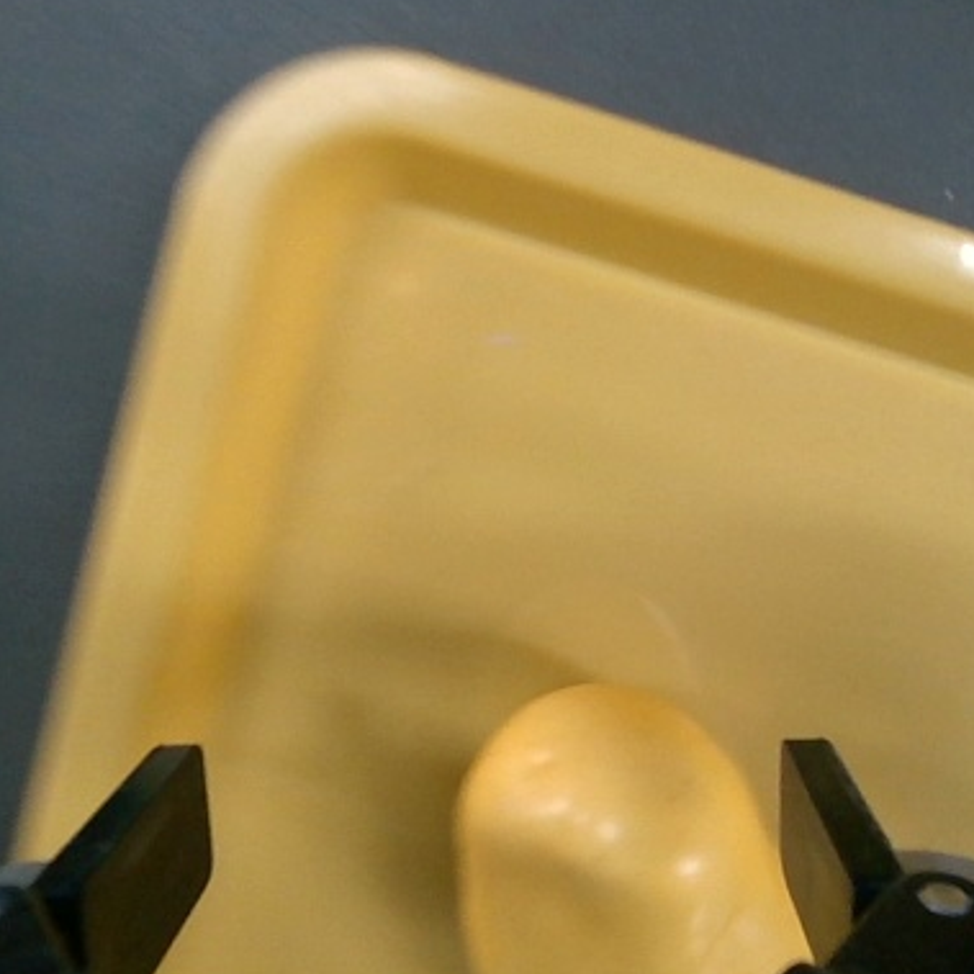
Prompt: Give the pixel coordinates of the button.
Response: not found

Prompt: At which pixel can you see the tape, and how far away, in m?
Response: can't see any tape

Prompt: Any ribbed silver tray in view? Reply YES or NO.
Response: NO

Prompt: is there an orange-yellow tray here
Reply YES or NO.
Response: YES

